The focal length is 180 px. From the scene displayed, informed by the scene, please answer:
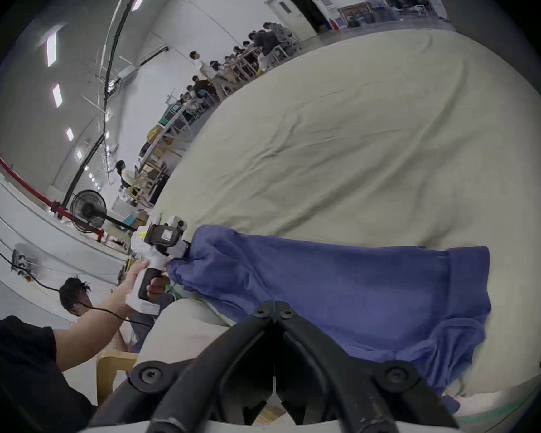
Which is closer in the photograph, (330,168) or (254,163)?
(330,168)

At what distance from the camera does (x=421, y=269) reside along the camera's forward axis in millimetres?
139

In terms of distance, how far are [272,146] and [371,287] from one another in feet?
1.271

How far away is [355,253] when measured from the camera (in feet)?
0.636

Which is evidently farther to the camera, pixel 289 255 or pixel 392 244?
pixel 289 255

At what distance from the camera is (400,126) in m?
0.232

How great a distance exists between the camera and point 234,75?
4127mm

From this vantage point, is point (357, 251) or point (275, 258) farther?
point (275, 258)

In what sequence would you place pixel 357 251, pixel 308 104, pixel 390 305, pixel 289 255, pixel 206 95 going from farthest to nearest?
1. pixel 206 95
2. pixel 308 104
3. pixel 289 255
4. pixel 357 251
5. pixel 390 305

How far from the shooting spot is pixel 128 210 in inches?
136.42

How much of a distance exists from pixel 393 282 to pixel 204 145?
101.4cm

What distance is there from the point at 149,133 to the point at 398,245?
1.507 m

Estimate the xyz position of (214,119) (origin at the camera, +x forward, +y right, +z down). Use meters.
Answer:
(1.138, -0.411, -0.709)

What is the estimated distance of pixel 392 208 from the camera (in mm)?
193

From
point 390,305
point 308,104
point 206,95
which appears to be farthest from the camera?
point 206,95

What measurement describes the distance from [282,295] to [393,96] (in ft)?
1.484

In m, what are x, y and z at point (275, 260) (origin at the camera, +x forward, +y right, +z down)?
(0.260, 0.007, 0.066)

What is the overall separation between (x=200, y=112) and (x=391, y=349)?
8010mm

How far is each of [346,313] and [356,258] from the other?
6.6 cm

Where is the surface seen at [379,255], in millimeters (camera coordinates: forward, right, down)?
(174, 125, 43)

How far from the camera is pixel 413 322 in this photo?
122 millimetres

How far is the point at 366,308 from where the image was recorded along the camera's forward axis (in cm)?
16.0

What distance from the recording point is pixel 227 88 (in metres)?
4.665
